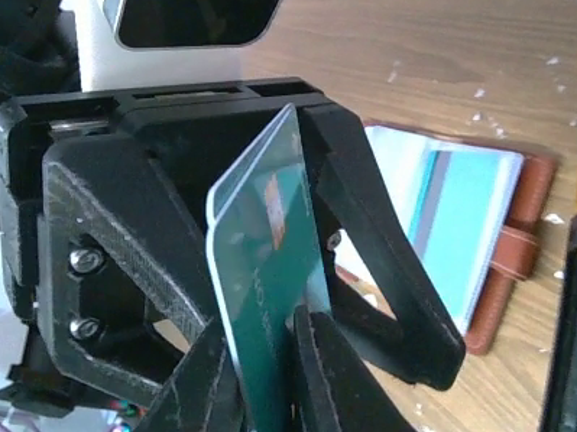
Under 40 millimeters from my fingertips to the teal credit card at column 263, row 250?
yes
